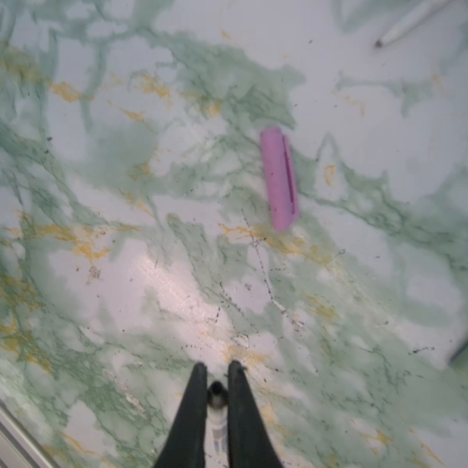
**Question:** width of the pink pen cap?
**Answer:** Approximately 0.018 m.

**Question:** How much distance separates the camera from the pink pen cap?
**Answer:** Roughly 0.157 m.

